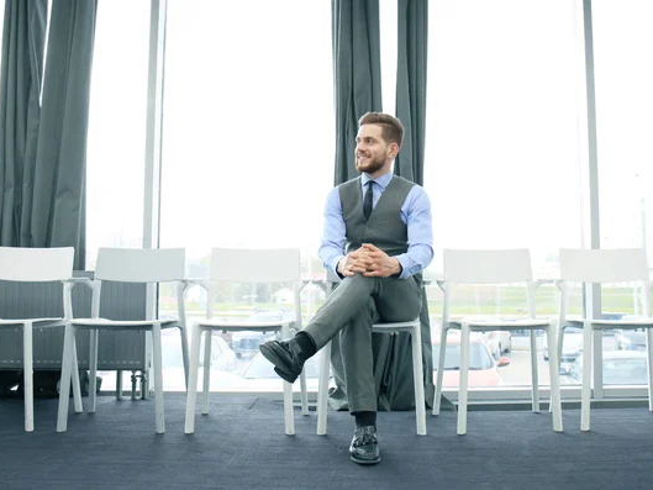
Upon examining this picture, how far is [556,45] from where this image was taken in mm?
3538

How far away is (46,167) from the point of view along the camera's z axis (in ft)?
10.7

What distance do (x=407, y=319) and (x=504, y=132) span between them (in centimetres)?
157

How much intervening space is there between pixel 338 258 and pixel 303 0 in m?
1.88

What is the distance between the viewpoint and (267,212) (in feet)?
11.3

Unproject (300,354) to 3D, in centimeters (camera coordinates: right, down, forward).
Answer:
(-8, 36, 195)

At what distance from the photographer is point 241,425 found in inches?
102

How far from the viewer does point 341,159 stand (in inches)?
125

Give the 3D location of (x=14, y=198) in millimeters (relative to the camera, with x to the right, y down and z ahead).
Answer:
(-1721, -258, 3252)

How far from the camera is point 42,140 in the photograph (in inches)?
128

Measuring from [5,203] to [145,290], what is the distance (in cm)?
92

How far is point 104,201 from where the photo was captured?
344cm

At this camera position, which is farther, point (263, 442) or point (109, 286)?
point (109, 286)

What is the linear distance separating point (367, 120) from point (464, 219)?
111cm

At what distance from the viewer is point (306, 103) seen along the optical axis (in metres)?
3.48

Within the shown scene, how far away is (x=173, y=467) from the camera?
77.0 inches

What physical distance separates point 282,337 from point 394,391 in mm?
833

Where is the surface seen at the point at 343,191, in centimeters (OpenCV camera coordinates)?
(8, -23, 262)

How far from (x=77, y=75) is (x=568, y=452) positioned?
3053 mm

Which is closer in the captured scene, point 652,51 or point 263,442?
point 263,442
